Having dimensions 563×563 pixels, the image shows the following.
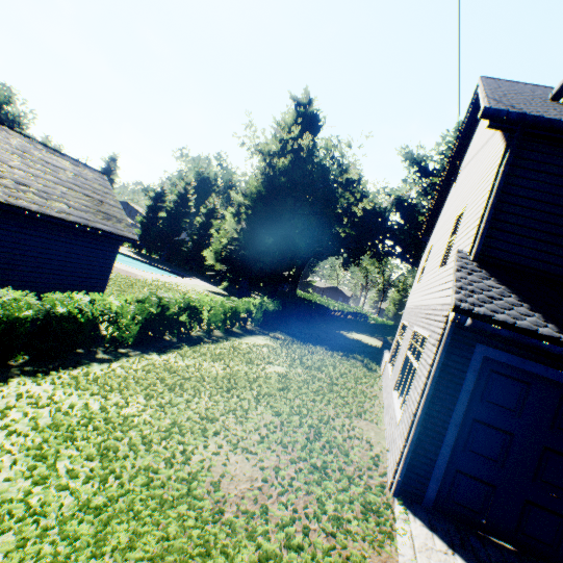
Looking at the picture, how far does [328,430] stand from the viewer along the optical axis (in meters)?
7.65

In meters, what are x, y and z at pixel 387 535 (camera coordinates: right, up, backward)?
(1.53, -3.65, -4.70)

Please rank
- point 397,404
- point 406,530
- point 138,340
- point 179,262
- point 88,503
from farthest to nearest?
1. point 179,262
2. point 138,340
3. point 397,404
4. point 406,530
5. point 88,503

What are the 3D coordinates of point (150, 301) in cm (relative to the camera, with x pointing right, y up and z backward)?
(-472, -73, -1238)

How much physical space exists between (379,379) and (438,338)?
9311 millimetres

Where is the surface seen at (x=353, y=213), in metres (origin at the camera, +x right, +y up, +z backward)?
(12.58, 11.70, -57.18)

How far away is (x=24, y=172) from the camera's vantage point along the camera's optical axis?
36.3ft

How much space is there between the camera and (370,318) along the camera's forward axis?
67884 mm

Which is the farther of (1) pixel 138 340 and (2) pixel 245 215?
(2) pixel 245 215

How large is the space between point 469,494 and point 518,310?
11.0 ft

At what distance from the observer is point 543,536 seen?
17.0 ft

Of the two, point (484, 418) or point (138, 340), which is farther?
point (138, 340)

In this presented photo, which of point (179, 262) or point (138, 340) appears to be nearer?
point (138, 340)

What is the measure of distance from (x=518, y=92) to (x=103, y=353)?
531 inches

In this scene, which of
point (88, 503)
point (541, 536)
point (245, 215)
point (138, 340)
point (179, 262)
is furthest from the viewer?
point (179, 262)

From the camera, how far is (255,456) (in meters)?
6.11

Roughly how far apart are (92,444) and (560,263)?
831 centimetres

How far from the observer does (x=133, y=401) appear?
7.32 metres

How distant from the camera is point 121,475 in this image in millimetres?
4937

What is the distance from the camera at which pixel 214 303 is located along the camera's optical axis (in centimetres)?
1677

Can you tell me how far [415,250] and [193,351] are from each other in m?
45.6

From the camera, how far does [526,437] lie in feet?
17.6

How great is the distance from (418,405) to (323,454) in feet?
6.69
